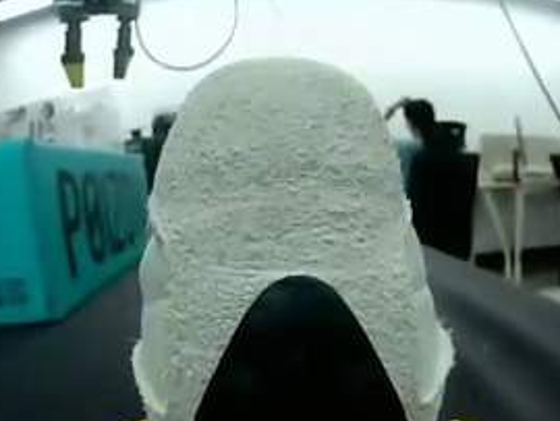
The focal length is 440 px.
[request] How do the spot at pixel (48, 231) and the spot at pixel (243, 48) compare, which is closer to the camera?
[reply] the spot at pixel (48, 231)
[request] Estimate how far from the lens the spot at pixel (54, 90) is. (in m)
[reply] 3.13 m
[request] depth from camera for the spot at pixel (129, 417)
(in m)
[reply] 0.18 m
